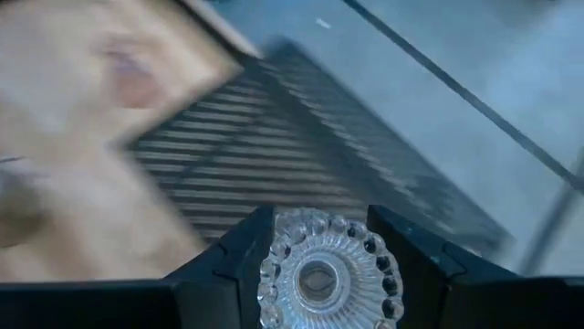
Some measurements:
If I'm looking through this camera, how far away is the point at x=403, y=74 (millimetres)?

Approximately 1653mm.

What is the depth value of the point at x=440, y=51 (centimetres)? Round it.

Approximately 175cm.

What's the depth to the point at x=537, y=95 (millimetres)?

Approximately 1729mm.

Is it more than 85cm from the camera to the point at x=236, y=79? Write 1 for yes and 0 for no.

0

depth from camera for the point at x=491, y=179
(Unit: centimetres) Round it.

Approximately 147cm.

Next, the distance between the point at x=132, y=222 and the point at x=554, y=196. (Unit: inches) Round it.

Approximately 74in.

